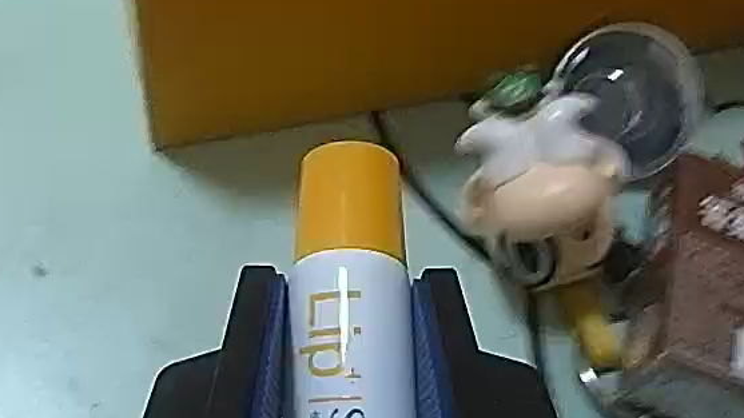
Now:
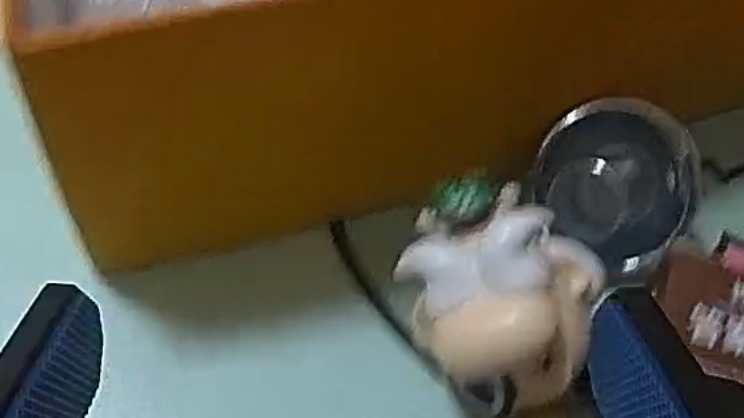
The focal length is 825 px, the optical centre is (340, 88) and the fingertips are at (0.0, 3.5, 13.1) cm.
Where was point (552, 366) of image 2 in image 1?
[591, 237]
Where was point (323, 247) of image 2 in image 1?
[365, 133]
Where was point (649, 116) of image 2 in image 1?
[660, 39]
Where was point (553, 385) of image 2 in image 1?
[590, 256]
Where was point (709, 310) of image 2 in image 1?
[718, 201]
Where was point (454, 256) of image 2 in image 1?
[514, 130]
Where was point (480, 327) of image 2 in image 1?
[536, 194]
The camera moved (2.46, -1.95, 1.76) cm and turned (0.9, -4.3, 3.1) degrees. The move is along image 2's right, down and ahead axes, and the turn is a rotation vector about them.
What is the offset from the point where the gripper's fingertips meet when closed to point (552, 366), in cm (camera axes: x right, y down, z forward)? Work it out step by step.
Same point in image 1: (591, 237)
Lens distortion: too large to triangulate
Depth by eye ≈ 13.0 cm
Right of the camera ≈ 3.6 cm
Down from the camera ≈ 4.7 cm
Offset = (right, down, depth) - fingertips = (3.6, 4.7, 13.0) - (0.0, 3.5, 13.1) = (3.6, 1.2, -0.1) cm
Between the fingers? maybe
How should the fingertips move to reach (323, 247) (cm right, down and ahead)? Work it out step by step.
Same point in image 1: (365, 133)
Lens distortion: small
With the camera's turn undone = (365, 133) rotated by (-0.9, 4.3, -3.1) degrees = (430, 143)
Shift in x = 430 - 323 = 107 px
Pixels from centre = 430 - 340 = 90 px
Depth = (focal length · move right - pixels from centre · move ahead) / shift = (825 · 2.46 - 90 · 1.76) / 107 = (2029.5 - 158.4) / 107 = 1871.1 / 107 = 17.5 cm
Right of the camera = (x - centre x) · depth / focal length = (323 - 340) · 17.5 / 825 = -0.4 cm
Down from the camera = (y - centre y) · depth / focal length = (247 - 88) · 17.5 / 825 = 3.4 cm
Offset = (right, down, depth) - fingertips = (-0.4, 3.4, 17.5) - (0.0, 3.5, 13.1) = (-0.4, -0.1, 4.4) cm
Between the fingers? no
